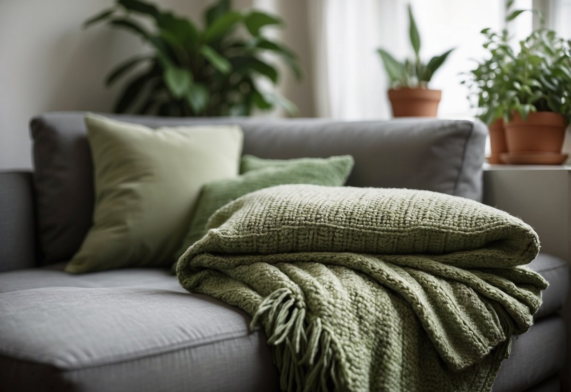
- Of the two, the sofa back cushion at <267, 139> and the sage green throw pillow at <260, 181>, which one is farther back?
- the sofa back cushion
